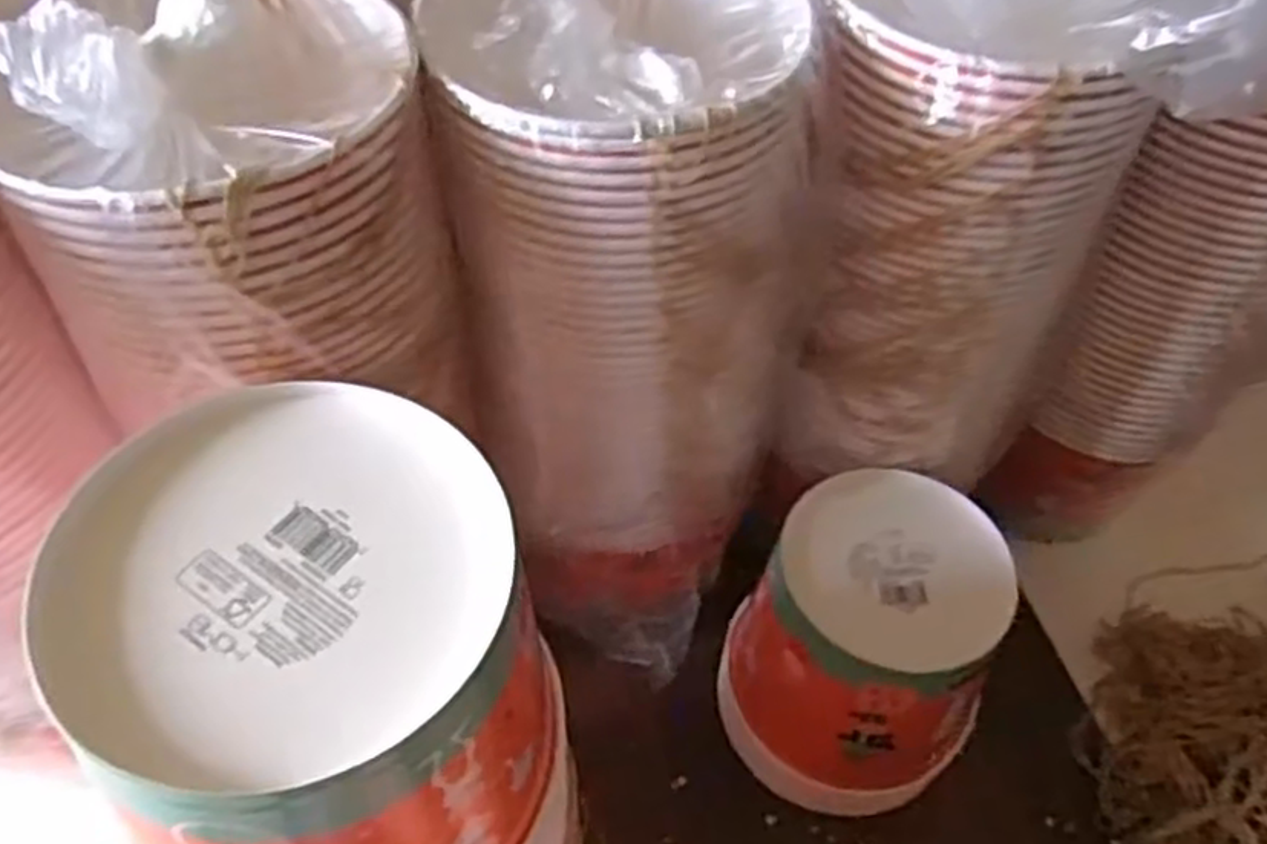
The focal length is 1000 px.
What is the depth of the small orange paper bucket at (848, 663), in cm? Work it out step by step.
Endpoints: (944, 483), (785, 800)
True size ≈ 21.4 cm
Apparent size = √((944 - 785)² + (800 - 483)²) = 355 px
Depth = focal length · true size / apparent size = 1000 · 21.4 / 355 = 60.3 cm
